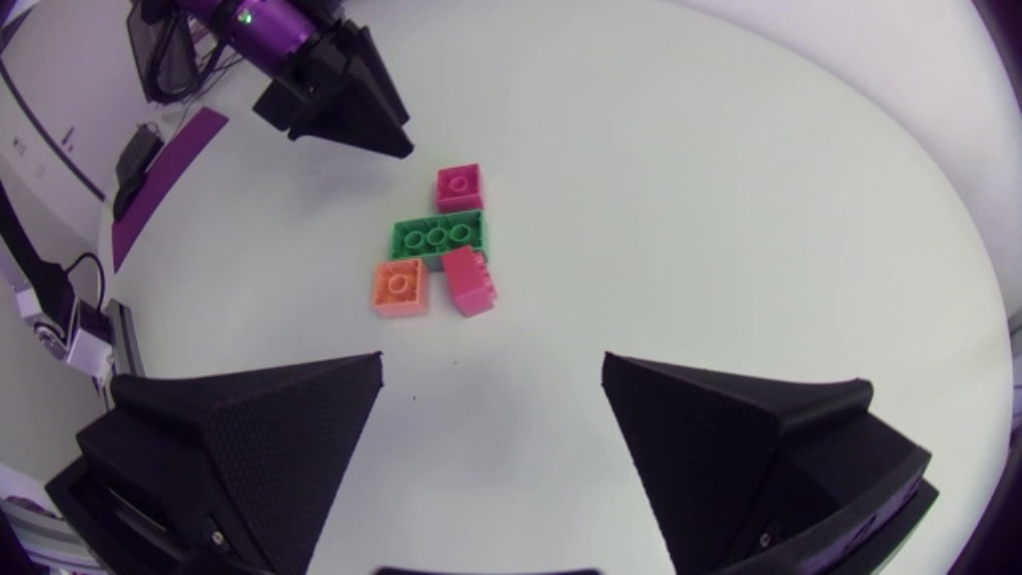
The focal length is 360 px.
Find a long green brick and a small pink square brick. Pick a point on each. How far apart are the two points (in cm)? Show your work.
Long green brick: pixel (427, 237), depth: about 25.5 cm
Small pink square brick: pixel (459, 181), depth: about 26.0 cm
Gap across the image: about 4.7 cm
Depth gap = 26.0 - 25.5 = 0.5 cm
Total distance = sqrt(gap across the image^2 + depth gap^2) = sqrt(4.7^2 + 0.5^2) = 4.7 cm
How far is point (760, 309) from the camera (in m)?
0.20
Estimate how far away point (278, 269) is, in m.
0.28
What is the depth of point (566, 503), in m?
0.17
